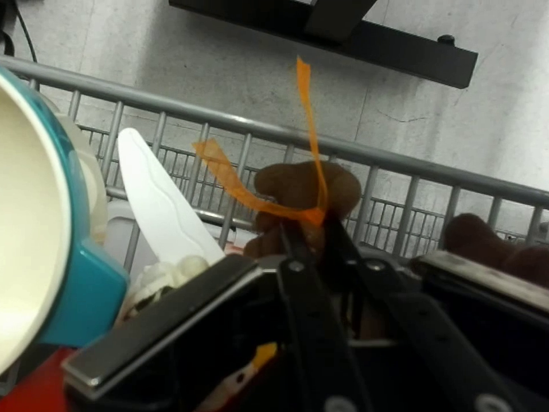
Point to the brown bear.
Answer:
(291, 179)

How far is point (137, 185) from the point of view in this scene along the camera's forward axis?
18.5cm

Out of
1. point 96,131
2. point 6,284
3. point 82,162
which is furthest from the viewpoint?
point 96,131

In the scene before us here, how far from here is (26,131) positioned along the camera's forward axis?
17.6cm

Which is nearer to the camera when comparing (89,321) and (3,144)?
(89,321)

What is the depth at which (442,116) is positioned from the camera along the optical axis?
3.138ft

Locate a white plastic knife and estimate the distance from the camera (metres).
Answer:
(162, 206), 0.186 metres

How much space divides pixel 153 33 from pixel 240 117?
818 mm

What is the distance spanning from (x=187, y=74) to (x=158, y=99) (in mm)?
768

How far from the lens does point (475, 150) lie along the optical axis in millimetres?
967

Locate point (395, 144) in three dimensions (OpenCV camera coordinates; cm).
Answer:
(26.4, -13.6, 95.0)

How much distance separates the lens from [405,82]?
3.099 feet

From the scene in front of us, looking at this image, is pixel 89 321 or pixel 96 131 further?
pixel 96 131

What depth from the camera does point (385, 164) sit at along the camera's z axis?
0.661ft

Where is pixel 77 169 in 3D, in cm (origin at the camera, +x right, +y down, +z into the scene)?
(-6.8, -1.3, 14.1)

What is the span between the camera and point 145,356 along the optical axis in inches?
3.42

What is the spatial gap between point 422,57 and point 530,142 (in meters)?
0.337

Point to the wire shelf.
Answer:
(242,123)

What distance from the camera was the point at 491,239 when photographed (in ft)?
0.596

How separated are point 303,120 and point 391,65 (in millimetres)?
205
